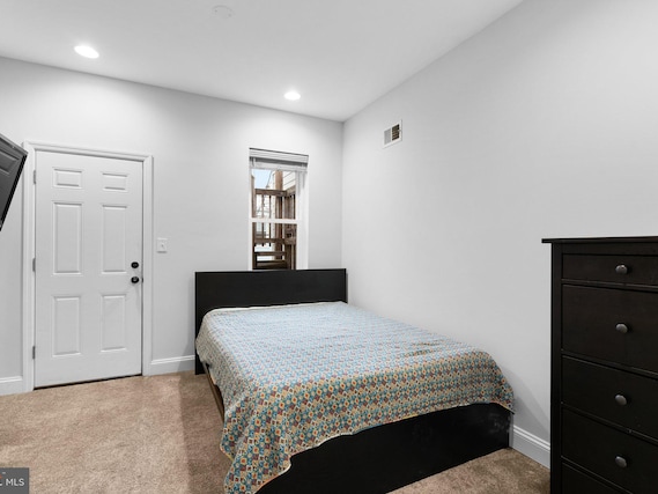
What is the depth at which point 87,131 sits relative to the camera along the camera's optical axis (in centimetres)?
300

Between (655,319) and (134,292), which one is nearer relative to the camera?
(655,319)

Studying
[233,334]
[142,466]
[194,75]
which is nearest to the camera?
[142,466]

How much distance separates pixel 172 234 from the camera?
10.8 ft

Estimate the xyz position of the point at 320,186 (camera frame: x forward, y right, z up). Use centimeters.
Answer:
(401, -10, 68)

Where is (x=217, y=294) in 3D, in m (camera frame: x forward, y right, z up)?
(3.36, -1.07, -0.46)

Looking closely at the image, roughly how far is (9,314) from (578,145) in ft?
13.5

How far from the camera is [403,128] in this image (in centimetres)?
315

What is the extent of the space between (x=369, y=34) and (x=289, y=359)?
2.23 m

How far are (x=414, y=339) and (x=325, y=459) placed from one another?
42.3 inches

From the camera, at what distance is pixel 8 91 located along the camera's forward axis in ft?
9.01

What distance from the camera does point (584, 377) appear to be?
136 cm

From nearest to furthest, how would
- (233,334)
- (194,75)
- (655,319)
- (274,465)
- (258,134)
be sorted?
(655,319) < (274,465) < (233,334) < (194,75) < (258,134)

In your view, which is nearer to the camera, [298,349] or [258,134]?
[298,349]

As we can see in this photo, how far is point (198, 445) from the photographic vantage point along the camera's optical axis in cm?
210

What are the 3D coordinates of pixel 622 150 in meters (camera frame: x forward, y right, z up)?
(1.70, 1.38, 0.45)

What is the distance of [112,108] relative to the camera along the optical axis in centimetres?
309

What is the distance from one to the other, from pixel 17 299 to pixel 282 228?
8.11 ft

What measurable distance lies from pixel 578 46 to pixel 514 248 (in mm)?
1102

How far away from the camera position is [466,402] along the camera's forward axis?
1.99 metres

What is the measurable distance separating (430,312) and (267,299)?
163 centimetres

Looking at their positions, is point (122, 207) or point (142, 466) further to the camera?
point (122, 207)

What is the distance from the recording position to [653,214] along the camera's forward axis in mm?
1586
